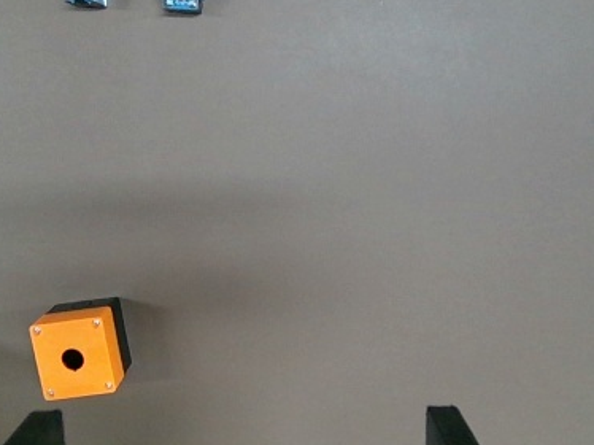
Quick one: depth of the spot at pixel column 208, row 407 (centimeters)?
Approx. 67.4 centimeters
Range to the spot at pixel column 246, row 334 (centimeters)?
Approx. 65.8 centimeters
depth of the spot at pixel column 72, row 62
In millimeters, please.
Approx. 600 millimeters
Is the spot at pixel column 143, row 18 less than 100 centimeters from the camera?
Yes
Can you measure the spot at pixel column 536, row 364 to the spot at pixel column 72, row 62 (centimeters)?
Approx. 57.5 centimeters
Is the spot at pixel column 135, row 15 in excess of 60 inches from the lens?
No
